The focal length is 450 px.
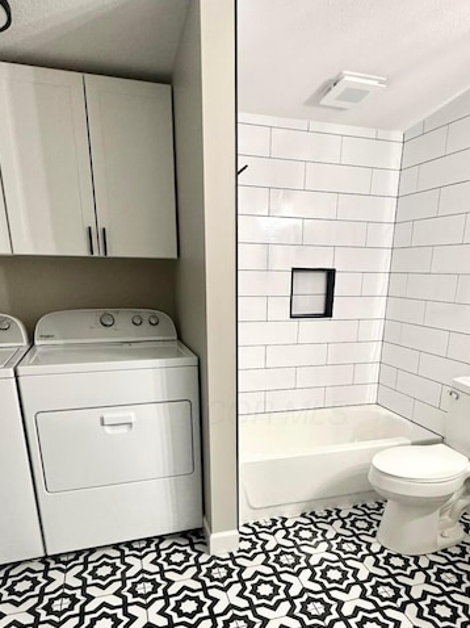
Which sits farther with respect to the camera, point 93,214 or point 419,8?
point 93,214

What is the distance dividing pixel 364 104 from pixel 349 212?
0.61 metres

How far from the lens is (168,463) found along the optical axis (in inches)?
81.0

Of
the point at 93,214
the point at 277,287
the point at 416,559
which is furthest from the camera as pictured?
the point at 277,287

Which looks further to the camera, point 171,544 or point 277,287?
point 277,287

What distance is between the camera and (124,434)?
1994mm

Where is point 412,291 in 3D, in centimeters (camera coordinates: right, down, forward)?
(114, -11, 289)

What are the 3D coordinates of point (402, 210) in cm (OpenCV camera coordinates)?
(110, -62, 306)

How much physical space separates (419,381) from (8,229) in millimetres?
2388

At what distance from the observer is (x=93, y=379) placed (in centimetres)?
195

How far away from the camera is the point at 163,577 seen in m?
1.81

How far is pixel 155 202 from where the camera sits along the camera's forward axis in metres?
2.40

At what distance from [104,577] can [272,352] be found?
1701 mm

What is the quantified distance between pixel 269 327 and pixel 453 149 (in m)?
1.42

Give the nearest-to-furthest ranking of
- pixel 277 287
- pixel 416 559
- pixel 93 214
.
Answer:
pixel 416 559, pixel 93 214, pixel 277 287

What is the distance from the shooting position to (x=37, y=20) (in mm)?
2018

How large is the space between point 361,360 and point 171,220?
1.65m

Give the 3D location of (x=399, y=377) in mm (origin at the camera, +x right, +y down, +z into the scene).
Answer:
(1126, 459, 2953)

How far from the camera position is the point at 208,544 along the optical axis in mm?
1994

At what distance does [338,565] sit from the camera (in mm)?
1845

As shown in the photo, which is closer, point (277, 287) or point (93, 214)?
point (93, 214)

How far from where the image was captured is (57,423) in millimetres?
1922

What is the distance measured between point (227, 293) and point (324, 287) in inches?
54.9
